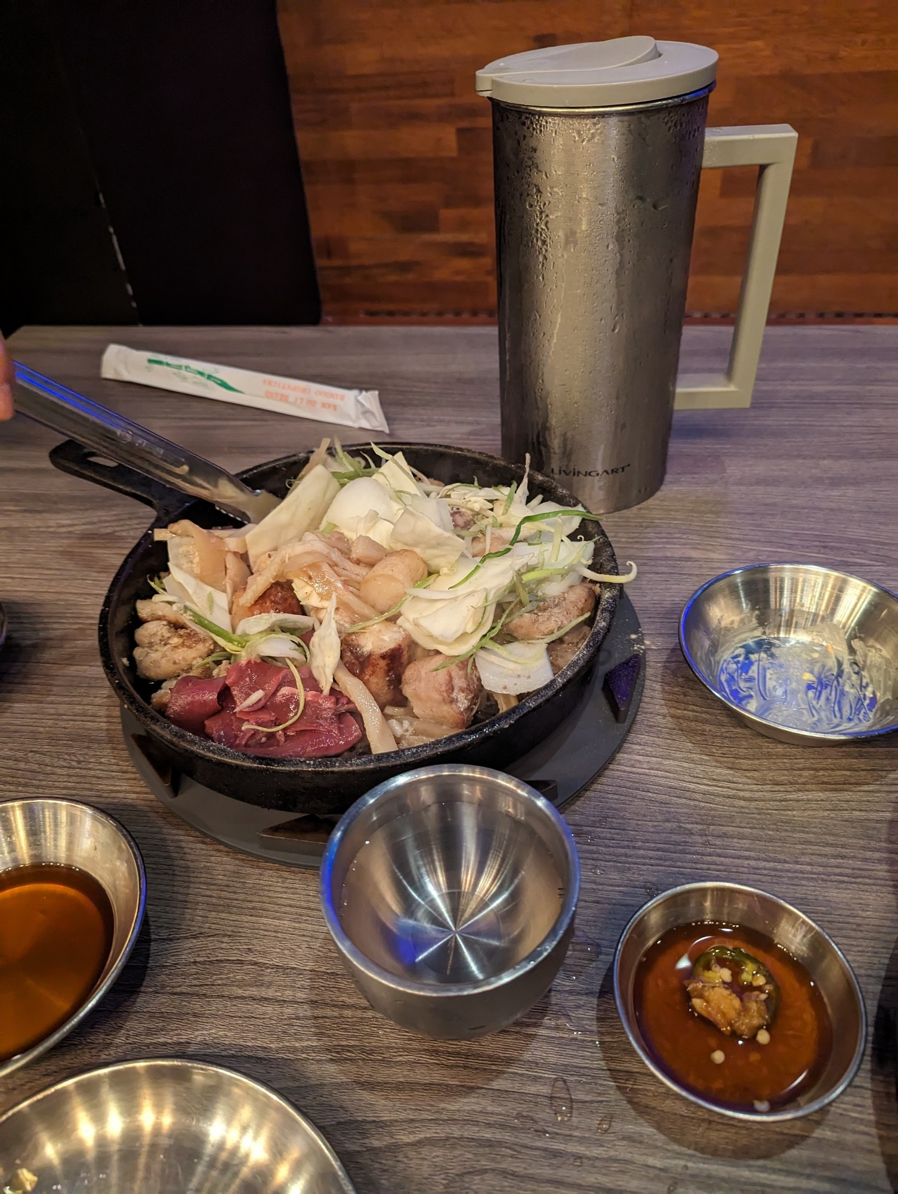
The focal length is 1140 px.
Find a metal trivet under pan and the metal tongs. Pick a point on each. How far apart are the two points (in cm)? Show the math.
Metal trivet under pan: at (537, 765), depth: about 50.7 cm
Metal tongs: at (135, 446), depth: about 55.5 cm
Gap across the image: about 24.2 cm
Depth gap = 55.5 - 50.7 = 4.8 cm
Straight-line distance = sqrt(gap across the image^2 + depth gap^2) = sqrt(24.2^2 + 4.8^2) = 24.7 cm
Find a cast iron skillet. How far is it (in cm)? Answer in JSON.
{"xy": [337, 770], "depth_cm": 44.9}
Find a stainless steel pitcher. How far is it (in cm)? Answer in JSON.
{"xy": [613, 252], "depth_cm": 57.2}
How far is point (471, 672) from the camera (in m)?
0.509
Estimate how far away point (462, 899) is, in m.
0.445
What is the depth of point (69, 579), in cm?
65.3
